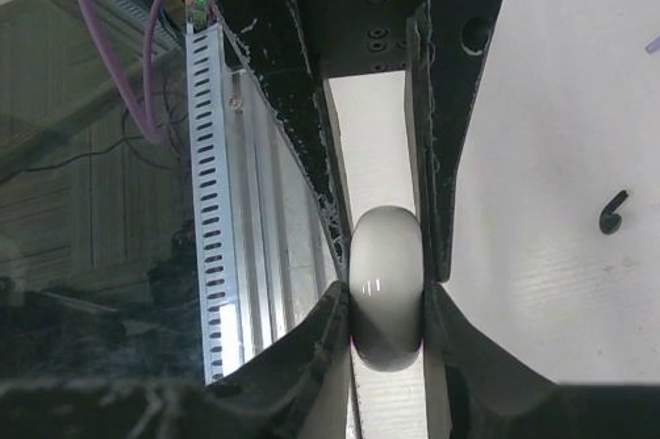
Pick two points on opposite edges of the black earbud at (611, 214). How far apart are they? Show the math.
Physical size ≈ 2.8 cm
Edge pixels: (606, 234), (616, 195)
Size in pixels = √((616 - 606)² + (234 - 195)²) = 40 px
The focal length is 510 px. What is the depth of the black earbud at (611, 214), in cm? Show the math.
Depth = focal length · physical size / size in pixels = 510 · 2.8 / 40 = 35.7 cm
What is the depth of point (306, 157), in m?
0.139
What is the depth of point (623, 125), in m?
0.351
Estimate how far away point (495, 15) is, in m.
0.120
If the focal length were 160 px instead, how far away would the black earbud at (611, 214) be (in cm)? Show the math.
Depth = focal length · physical size / size in pixels = 160 · 2.8 / 40 = 11.2 cm
